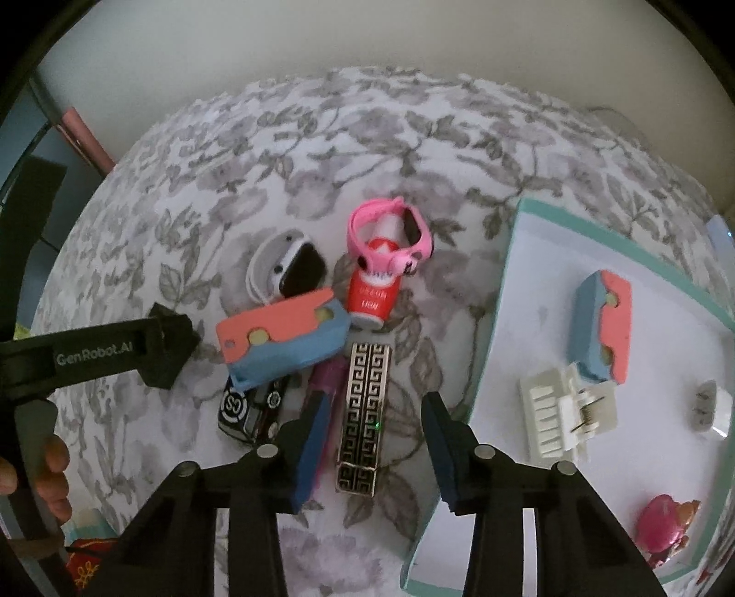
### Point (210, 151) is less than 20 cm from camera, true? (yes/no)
no

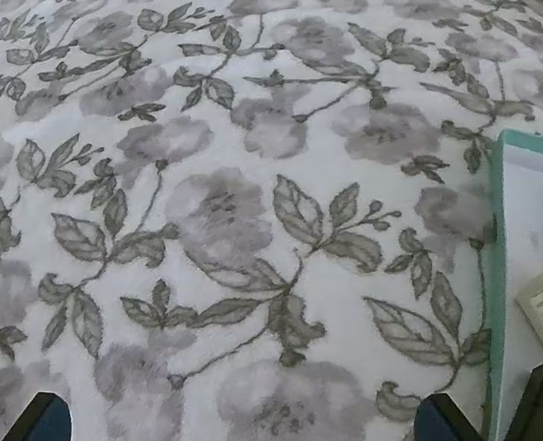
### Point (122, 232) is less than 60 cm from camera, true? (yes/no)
yes

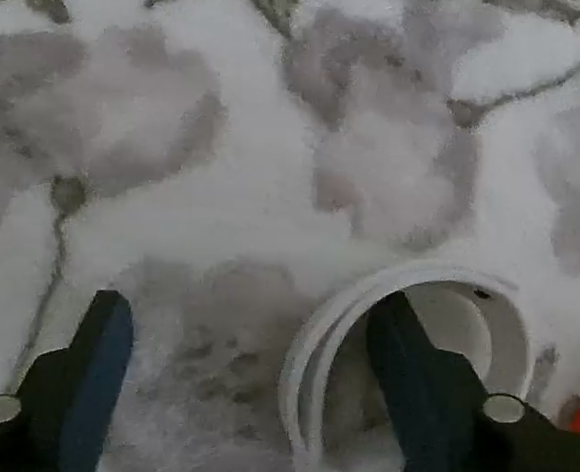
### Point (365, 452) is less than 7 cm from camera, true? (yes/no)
no

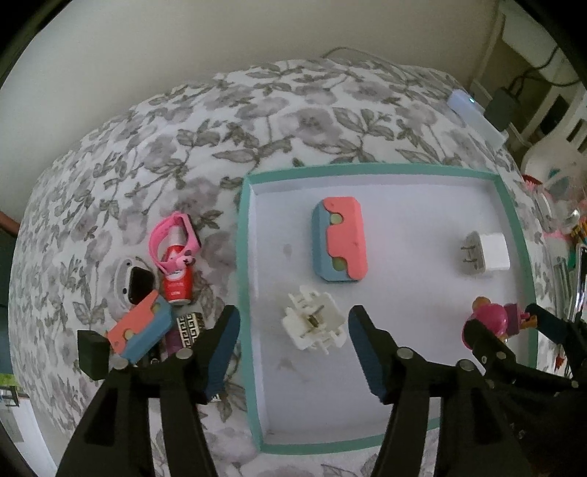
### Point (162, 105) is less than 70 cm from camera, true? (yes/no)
yes

